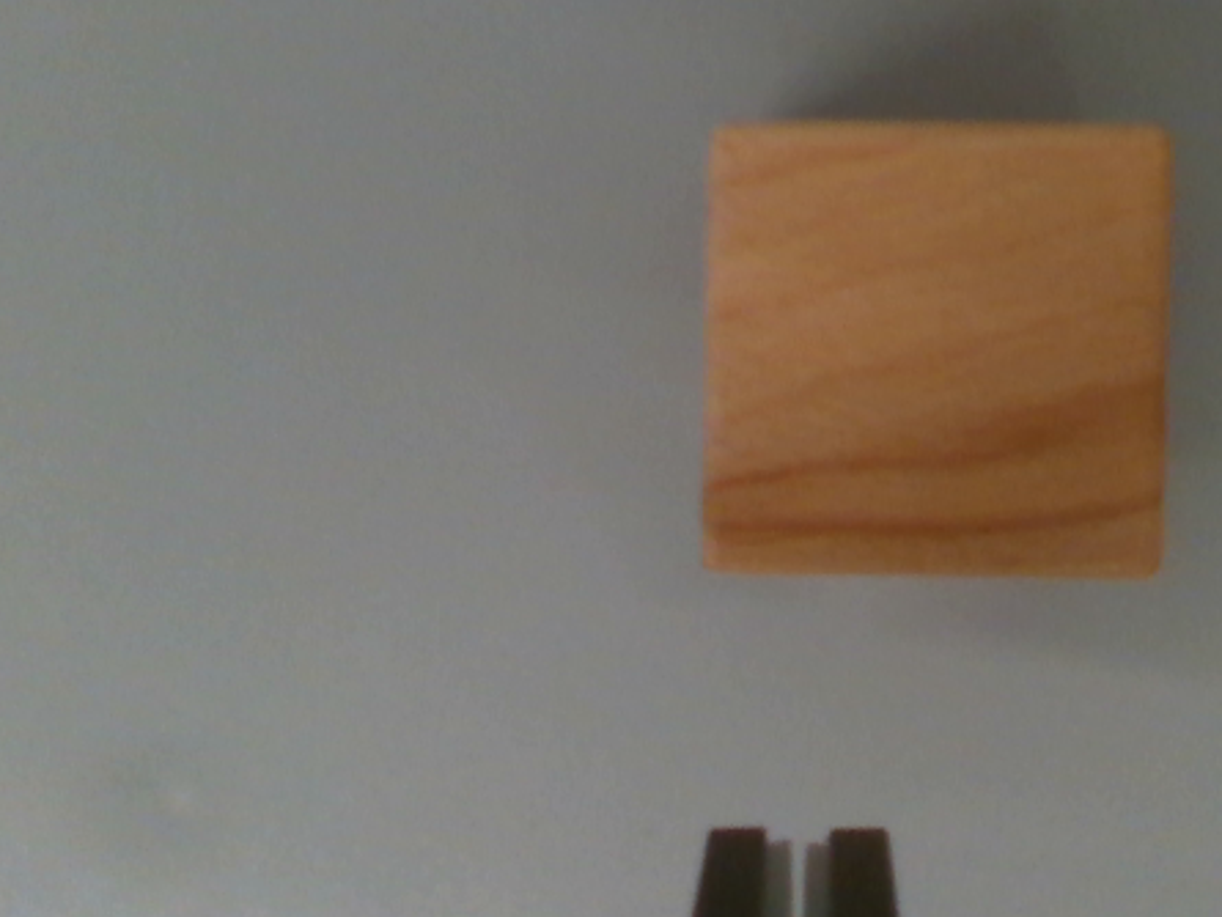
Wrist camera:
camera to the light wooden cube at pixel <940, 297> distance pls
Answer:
It's 16.0 centimeters away.
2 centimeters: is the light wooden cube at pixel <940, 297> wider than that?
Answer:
Yep
